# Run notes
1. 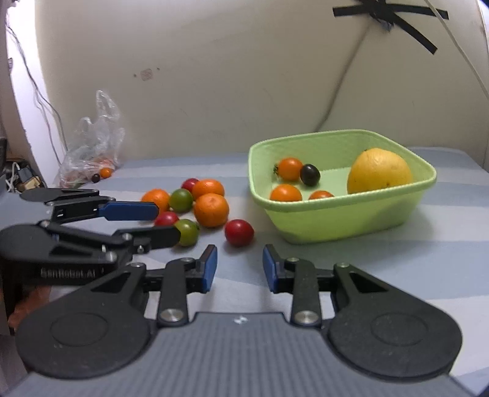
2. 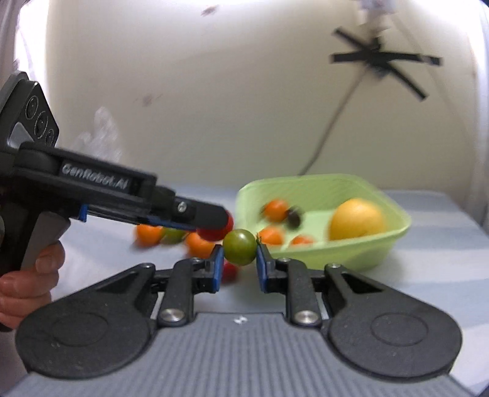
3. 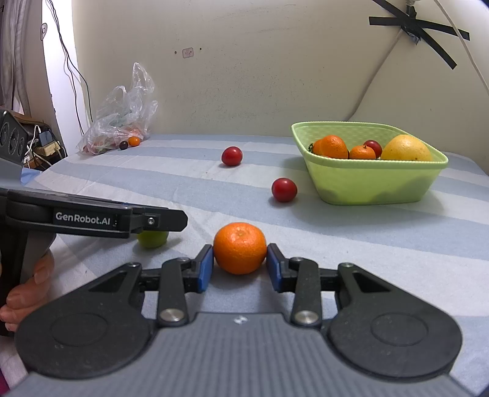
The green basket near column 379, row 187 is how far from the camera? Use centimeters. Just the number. 18.2
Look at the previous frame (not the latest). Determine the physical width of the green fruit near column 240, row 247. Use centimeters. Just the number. 2.0
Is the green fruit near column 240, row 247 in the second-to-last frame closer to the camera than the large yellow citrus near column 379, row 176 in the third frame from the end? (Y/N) Y
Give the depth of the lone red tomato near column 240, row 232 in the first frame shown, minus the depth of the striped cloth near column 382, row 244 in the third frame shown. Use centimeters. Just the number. 4.2
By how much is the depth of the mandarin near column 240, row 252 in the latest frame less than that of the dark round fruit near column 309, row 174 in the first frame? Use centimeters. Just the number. 13.2
